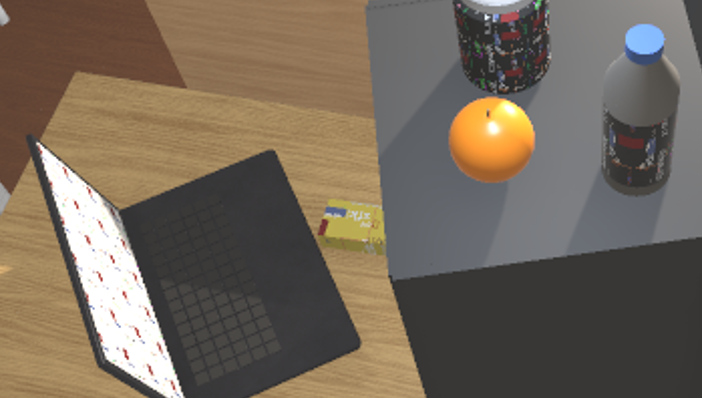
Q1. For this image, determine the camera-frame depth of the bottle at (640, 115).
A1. ~0.91 m

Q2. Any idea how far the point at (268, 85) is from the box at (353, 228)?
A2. ~0.62 m

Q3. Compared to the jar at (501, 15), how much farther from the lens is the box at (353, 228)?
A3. ~0.53 m

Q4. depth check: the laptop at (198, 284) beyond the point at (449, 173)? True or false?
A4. True

